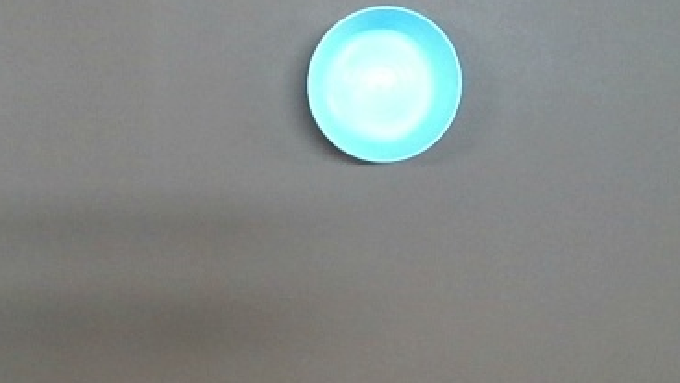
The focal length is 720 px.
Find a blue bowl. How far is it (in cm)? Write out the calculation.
Position in the image: (383, 73)
Opposite edges: (329, 139), (439, 29)
Size in pixels = √((439 − 329)² + (139 − 29)²) = 156 px
True size ≈ 12.3 cm
Depth = focal length × true size / size in pixels = 720 × 12.3 / 156 = 56.8 cm
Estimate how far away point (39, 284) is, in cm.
62.4
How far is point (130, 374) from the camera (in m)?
0.632
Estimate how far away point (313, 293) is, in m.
0.618
